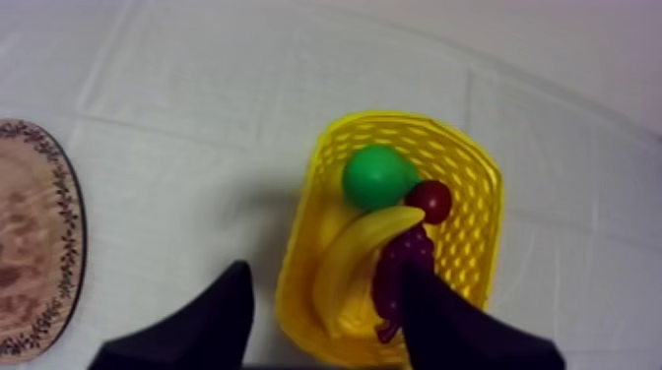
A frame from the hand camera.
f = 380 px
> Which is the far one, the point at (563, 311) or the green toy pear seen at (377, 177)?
the point at (563, 311)
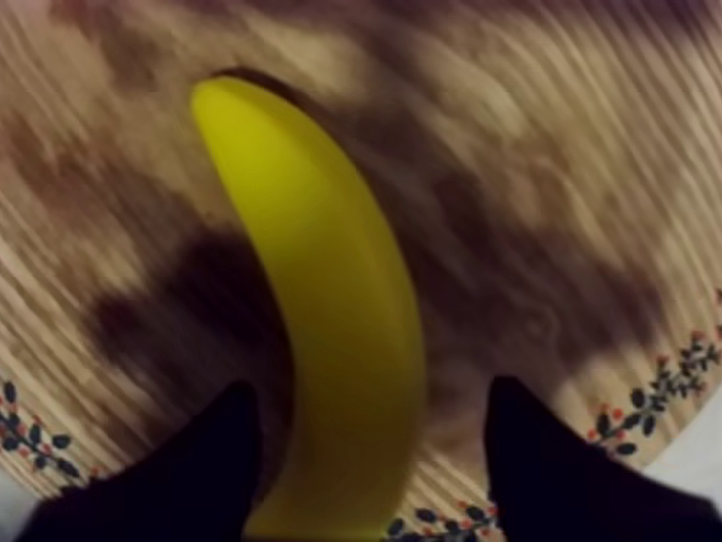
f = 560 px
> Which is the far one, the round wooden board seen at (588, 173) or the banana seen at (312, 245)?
the round wooden board
